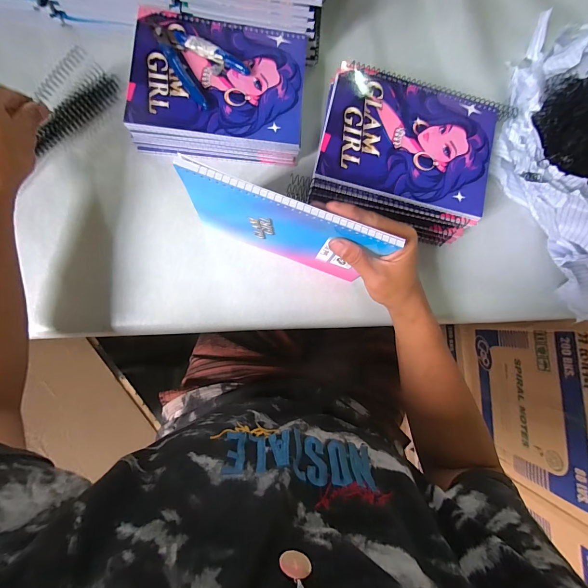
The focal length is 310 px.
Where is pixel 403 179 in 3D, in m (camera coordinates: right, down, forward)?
(0.123, -0.129, 0.347)

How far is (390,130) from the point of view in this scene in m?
0.35

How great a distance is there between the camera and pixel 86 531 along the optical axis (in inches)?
6.74

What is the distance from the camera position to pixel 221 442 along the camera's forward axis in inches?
10.00

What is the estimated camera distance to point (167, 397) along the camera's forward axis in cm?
45.1

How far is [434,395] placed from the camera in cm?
31.7

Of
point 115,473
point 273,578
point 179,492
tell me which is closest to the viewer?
point 273,578

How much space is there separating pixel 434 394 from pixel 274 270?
226mm

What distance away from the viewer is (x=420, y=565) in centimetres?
18.3

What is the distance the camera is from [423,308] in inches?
12.04

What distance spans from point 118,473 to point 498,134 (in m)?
0.55

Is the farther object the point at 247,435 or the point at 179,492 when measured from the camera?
the point at 247,435

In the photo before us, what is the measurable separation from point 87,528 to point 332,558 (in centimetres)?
14.0

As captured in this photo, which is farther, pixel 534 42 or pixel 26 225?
pixel 534 42

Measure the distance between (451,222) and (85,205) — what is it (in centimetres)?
44.1

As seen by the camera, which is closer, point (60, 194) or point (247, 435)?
point (247, 435)

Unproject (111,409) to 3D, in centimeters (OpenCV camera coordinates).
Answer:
(-31.7, 20.0, 53.2)

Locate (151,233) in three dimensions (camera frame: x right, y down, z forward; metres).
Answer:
(-0.175, -0.073, 0.375)

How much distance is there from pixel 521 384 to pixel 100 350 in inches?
31.49

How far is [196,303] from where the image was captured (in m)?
0.37

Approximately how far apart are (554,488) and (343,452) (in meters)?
0.52

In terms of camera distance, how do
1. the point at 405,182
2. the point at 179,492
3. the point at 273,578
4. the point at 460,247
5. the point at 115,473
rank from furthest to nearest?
1. the point at 460,247
2. the point at 405,182
3. the point at 115,473
4. the point at 179,492
5. the point at 273,578

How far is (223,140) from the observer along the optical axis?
36.2 cm
